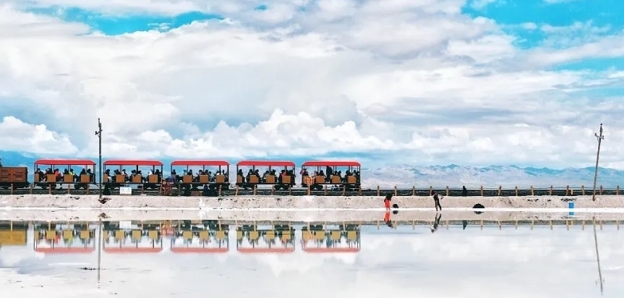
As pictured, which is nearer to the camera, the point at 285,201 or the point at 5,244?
the point at 5,244

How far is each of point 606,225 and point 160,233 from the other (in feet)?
92.8

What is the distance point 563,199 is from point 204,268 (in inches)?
2264

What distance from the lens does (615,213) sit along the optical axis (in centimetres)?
7232

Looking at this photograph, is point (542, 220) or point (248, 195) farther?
point (248, 195)

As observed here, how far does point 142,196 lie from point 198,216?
15.4 meters

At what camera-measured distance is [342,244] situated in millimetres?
38934

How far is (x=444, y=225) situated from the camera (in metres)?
53.1

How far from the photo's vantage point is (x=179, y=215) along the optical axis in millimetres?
65809

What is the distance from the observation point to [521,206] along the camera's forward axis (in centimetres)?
7878

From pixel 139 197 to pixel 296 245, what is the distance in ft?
137

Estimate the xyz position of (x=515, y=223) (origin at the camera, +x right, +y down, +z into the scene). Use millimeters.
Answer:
(13492, 4922, 55114)

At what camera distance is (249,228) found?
164ft

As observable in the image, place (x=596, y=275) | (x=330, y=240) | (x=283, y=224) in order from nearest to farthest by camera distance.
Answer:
(x=596, y=275), (x=330, y=240), (x=283, y=224)

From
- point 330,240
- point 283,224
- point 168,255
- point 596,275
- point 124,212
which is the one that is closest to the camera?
point 596,275

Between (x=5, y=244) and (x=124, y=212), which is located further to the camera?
(x=124, y=212)

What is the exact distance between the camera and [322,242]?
39843 mm

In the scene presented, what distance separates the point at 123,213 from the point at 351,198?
71.0 feet

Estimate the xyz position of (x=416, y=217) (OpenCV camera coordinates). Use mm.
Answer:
(7959, 5188, 63035)

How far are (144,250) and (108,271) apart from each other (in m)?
7.68

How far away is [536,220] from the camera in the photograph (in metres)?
59.3

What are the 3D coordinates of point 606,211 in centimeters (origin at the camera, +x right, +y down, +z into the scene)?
(2660, 565, 7501)

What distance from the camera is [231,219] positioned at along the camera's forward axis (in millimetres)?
60796
